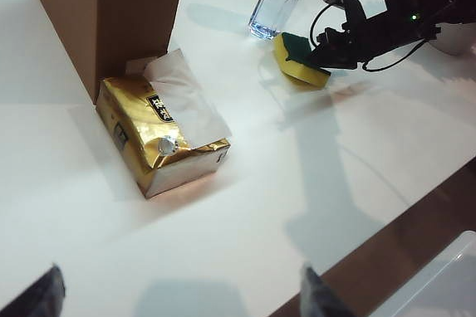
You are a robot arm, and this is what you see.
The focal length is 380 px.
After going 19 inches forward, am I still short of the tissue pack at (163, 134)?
no

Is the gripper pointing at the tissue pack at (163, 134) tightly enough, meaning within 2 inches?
no

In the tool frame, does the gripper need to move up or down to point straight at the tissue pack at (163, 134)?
down

